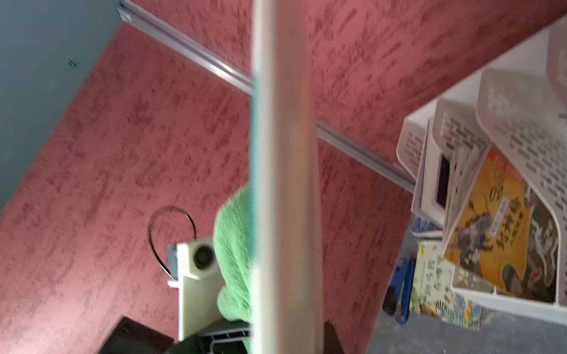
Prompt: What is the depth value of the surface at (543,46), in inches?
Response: Roughly 11.7in

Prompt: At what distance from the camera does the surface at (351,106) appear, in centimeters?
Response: Roughly 65.1cm

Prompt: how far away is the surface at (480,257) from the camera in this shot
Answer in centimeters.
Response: Roughly 34.0cm

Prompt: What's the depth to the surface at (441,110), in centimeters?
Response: Roughly 42.4cm

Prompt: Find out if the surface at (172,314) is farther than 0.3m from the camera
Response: Yes

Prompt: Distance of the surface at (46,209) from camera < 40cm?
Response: No

